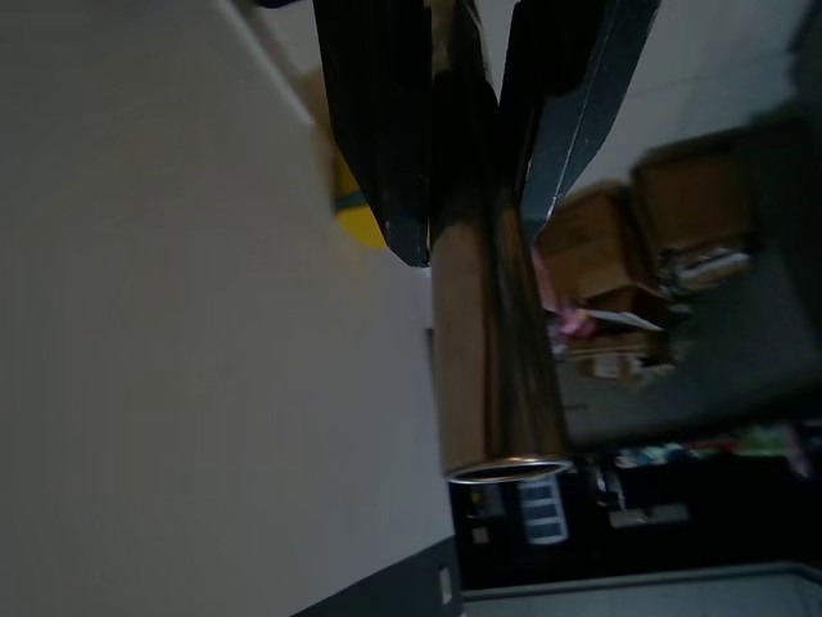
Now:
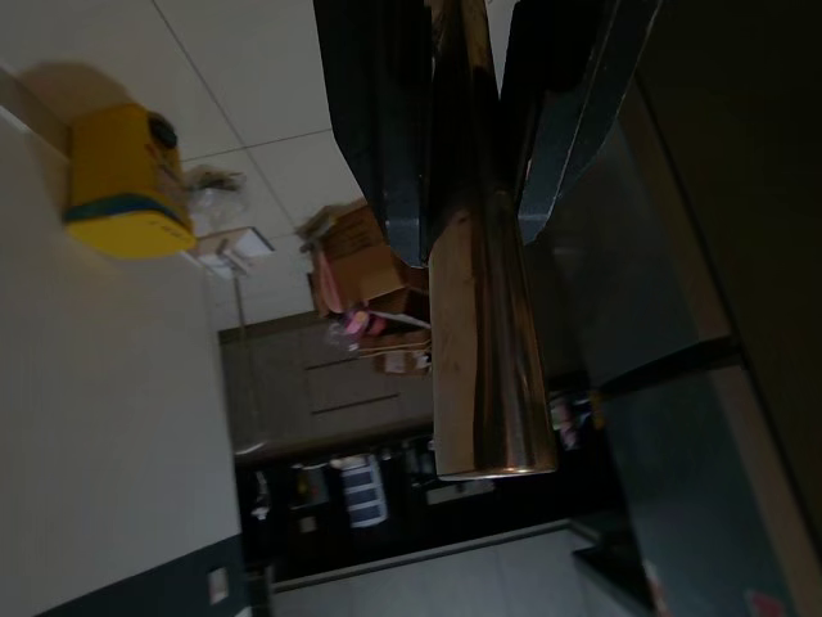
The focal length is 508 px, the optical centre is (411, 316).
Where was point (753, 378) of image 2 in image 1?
out of view
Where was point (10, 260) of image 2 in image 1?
[309, 240]
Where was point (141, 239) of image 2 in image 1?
hidden
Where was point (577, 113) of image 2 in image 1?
on the gripper
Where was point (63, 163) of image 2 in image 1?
[332, 156]
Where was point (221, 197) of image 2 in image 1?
hidden
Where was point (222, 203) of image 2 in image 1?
hidden
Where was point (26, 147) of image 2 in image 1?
[311, 139]
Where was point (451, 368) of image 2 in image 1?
on the gripper
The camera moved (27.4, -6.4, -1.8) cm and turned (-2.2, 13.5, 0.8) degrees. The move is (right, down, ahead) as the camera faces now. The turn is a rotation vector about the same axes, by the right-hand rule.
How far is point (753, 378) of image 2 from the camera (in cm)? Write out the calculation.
In image 1: out of view, so can't triangulate
Depth by eye ≈ 63.9 cm
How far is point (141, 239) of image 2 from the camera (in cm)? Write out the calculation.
In image 1: hidden, so can't triangulate
Depth by eye ≈ 99.3 cm
